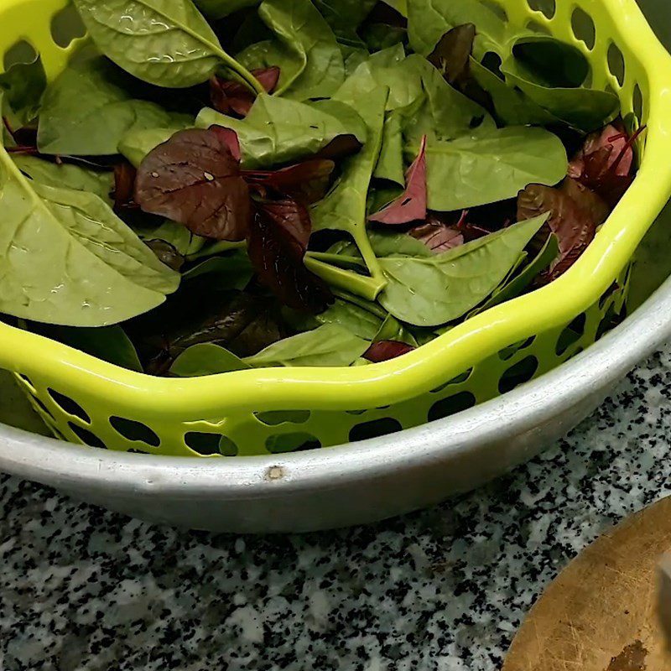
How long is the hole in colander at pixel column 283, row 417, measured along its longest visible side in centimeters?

~1.8 cm

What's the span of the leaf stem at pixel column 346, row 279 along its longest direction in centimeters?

~3.1 cm

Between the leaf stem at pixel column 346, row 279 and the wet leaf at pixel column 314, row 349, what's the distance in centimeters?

~3.6 cm

